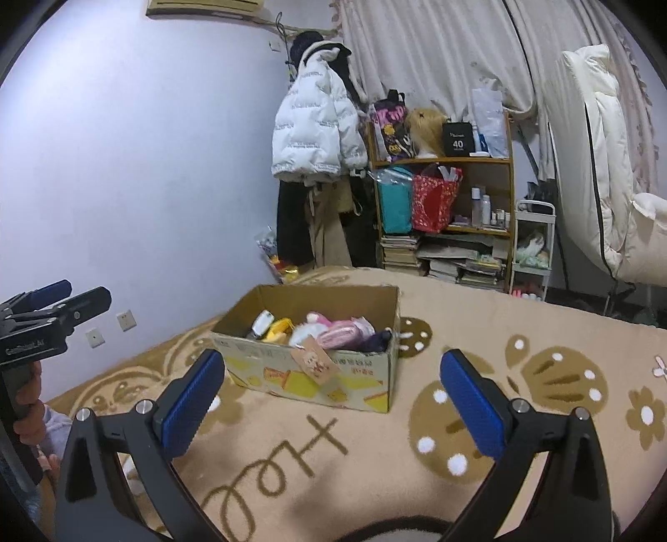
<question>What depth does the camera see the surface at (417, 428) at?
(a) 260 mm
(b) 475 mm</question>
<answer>(a) 260 mm</answer>
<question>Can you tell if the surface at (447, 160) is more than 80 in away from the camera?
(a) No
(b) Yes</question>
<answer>(a) No</answer>
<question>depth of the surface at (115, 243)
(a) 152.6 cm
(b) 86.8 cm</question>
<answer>(b) 86.8 cm</answer>
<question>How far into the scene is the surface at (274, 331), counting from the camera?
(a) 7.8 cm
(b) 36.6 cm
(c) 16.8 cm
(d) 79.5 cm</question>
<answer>(b) 36.6 cm</answer>
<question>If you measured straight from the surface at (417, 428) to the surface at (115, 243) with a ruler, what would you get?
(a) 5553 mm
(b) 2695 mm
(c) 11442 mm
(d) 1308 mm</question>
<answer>(d) 1308 mm</answer>
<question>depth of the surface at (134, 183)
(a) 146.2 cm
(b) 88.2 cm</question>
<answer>(b) 88.2 cm</answer>
